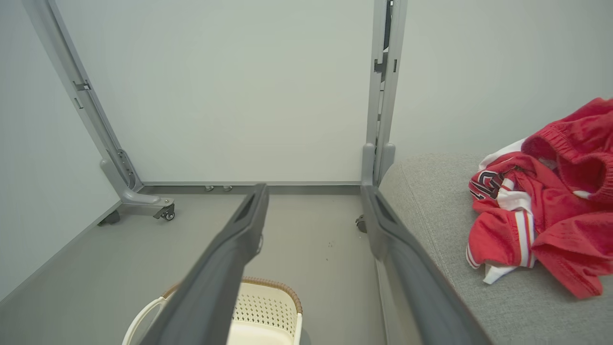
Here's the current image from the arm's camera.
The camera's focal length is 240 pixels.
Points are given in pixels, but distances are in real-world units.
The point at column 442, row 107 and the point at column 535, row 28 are 29.6 cm apart.
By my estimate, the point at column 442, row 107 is 72.4 cm from the camera.
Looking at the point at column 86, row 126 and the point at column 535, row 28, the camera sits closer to the point at column 535, row 28.
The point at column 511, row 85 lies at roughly 67.0 cm from the camera.
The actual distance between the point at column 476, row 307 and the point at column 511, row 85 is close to 72.6 cm.
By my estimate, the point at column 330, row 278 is 64.1 cm from the camera.
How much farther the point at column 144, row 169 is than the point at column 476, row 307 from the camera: 72.9 cm.
